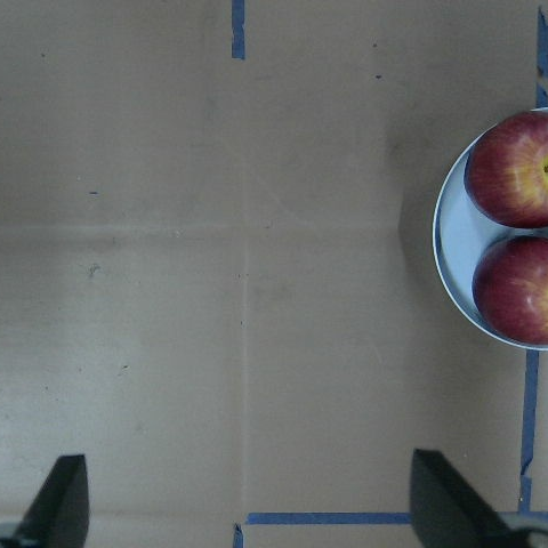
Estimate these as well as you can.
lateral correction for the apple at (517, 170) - Right.
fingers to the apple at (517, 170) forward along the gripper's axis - 19.2 cm.
